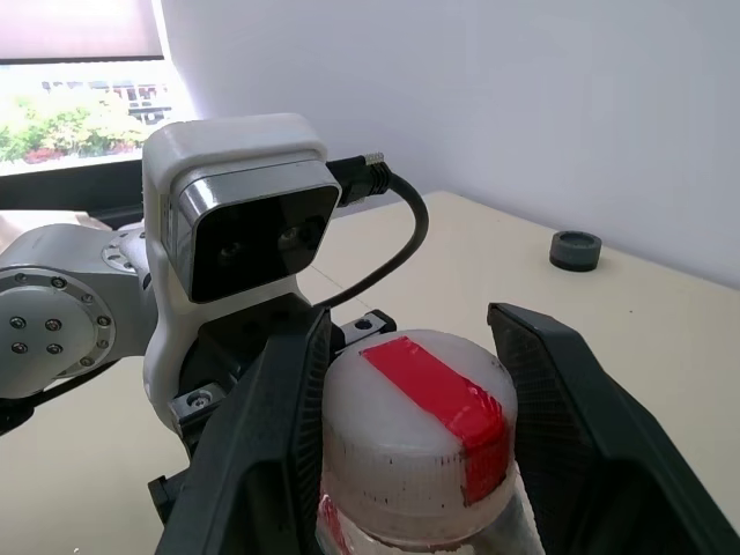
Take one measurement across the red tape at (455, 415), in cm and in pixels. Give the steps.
True size ≈ 3.2 cm
Edge pixels: (401, 338), (501, 480)
Size in the image = √((501 - 401)² + (480 - 338)²) = 174 px
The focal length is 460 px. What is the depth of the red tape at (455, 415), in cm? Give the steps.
Depth = focal length × true size / size in the image = 460 × 3.2 / 174 = 8.5 cm
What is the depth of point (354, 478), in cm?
8.0
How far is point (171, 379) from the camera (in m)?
0.158
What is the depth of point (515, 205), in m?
0.769
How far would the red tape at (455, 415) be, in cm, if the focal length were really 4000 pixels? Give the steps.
Depth = focal length × true size / size in the image = 4000 × 3.2 / 174 = 73.6 cm
